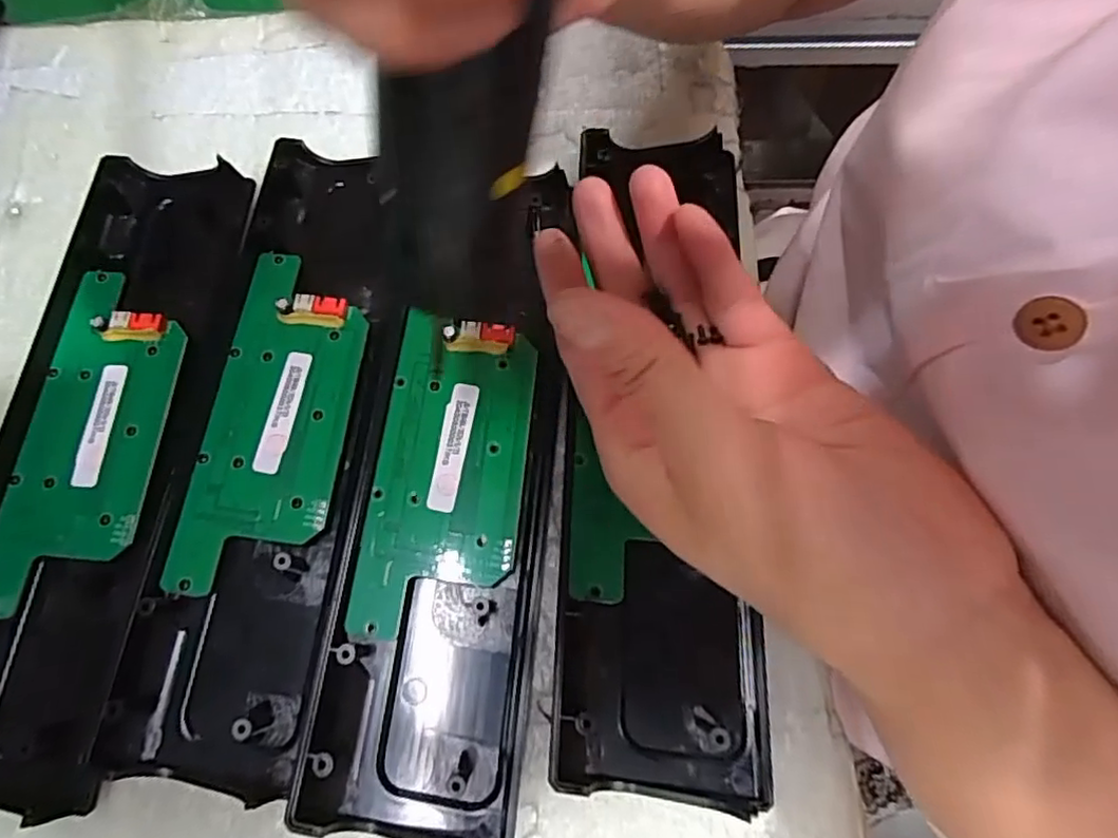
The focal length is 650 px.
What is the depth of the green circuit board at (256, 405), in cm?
25.4
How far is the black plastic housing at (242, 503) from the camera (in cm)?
25.6
